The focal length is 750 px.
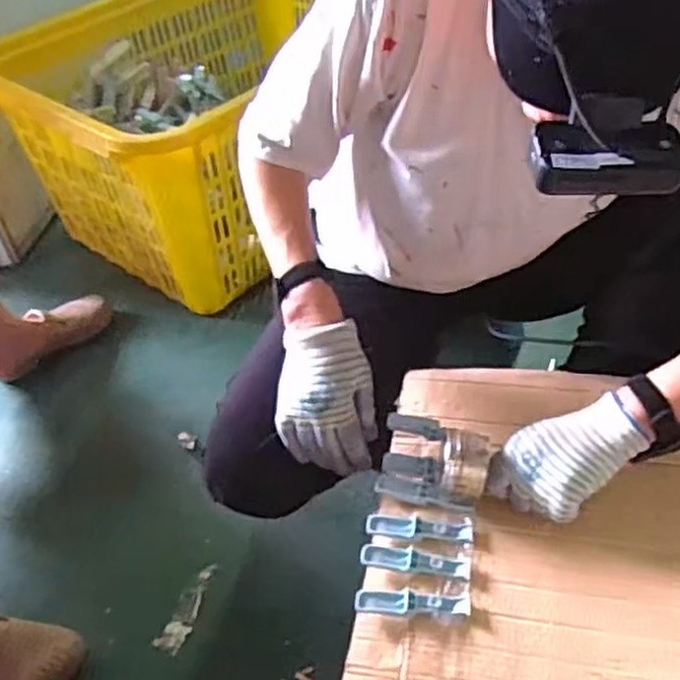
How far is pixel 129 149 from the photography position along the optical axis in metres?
1.133

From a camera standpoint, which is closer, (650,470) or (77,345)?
(650,470)

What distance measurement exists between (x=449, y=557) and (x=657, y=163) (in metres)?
0.387

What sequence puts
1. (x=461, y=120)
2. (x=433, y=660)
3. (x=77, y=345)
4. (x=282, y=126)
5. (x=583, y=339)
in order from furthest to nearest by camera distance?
(x=77, y=345), (x=583, y=339), (x=282, y=126), (x=461, y=120), (x=433, y=660)

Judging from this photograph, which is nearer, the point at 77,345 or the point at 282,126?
the point at 282,126

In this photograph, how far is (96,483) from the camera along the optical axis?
119.9 centimetres

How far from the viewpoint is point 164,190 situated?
120.4 centimetres

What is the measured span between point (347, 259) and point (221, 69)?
106.6 cm

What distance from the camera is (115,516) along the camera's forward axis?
3.824 feet

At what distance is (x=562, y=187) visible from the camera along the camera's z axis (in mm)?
495

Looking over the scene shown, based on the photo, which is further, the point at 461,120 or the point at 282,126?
the point at 282,126

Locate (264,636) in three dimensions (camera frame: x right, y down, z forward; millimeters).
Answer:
(-103, 406, 1024)

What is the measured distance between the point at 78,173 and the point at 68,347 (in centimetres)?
31.7

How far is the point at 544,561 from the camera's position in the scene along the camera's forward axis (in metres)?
0.687

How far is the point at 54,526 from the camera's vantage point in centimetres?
112.3

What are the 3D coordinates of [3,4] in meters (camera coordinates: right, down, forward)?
(-0.717, -0.717, 1.643)

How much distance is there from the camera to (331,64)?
727mm

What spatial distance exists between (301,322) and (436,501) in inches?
8.91

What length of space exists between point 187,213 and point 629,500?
0.834 m

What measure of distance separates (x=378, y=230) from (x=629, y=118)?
1.327ft

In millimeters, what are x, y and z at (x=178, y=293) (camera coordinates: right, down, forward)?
(-288, -84, 1358)

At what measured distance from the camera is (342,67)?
28.41 inches

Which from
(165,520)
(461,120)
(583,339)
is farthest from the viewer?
(165,520)
